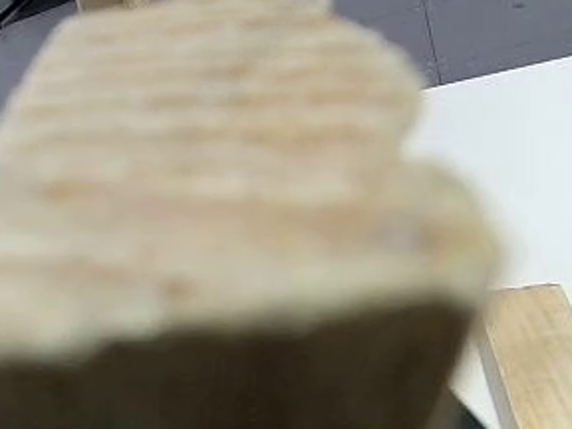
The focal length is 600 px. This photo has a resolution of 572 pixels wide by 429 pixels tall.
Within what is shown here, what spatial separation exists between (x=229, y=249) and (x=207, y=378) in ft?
0.039

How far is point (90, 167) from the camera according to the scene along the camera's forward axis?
0.066 m

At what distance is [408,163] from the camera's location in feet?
0.229

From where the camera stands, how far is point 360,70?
8.4 centimetres

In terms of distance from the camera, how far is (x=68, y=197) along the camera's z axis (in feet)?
0.205

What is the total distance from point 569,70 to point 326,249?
0.384 meters

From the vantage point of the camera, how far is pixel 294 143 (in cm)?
7.0

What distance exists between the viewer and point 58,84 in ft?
0.256

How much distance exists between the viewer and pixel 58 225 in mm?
60

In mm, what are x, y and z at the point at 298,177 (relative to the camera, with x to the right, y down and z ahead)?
(1, -4, 66)

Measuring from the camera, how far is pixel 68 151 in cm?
6.8

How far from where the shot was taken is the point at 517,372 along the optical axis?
0.797 feet

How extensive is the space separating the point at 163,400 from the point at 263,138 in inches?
1.25

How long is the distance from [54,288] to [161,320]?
0.011 meters

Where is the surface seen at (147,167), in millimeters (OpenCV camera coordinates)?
(-15, -5, 66)

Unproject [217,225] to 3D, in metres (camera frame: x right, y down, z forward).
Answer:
(-0.007, 0.001, 0.060)

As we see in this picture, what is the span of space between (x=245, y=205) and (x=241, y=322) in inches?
0.54
